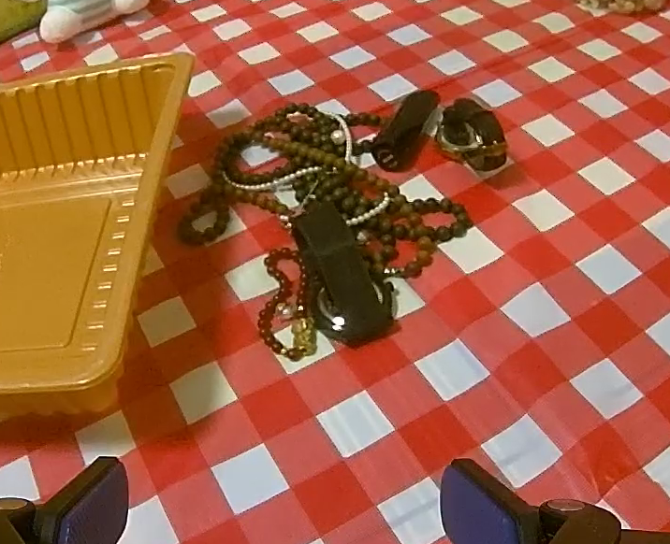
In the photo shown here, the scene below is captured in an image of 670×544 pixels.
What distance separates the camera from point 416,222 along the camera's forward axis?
383 millimetres

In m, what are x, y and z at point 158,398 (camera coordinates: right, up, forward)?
(-0.087, -0.063, 0.337)

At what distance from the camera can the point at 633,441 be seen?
0.289 metres

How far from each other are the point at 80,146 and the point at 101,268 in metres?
0.120

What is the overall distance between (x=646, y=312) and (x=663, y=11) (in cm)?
34.5

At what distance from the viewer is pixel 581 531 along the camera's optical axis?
8.6cm

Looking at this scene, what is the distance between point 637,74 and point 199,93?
0.334m

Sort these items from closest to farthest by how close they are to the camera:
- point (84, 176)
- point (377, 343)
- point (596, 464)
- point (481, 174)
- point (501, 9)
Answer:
1. point (596, 464)
2. point (377, 343)
3. point (481, 174)
4. point (84, 176)
5. point (501, 9)

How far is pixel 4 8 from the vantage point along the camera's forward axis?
61.6 centimetres

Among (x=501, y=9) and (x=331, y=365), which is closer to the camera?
(x=331, y=365)

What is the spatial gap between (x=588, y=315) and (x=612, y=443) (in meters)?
0.074

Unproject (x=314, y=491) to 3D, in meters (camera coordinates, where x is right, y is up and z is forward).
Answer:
(-0.008, -0.096, 0.295)

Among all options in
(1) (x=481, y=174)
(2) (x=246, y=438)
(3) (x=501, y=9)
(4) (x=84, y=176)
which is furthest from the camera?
(3) (x=501, y=9)

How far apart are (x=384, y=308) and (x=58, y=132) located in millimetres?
276

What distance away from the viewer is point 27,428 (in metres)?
0.330

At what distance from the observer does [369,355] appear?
34.3 cm

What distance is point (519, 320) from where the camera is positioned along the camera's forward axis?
341 mm

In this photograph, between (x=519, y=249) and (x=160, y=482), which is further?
(x=519, y=249)

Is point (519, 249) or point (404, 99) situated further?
point (404, 99)

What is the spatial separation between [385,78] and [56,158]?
24.8 cm

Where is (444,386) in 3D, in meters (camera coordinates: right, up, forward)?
(0.052, -0.054, 0.325)

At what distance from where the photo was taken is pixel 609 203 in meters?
0.391

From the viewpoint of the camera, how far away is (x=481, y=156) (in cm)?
41.3
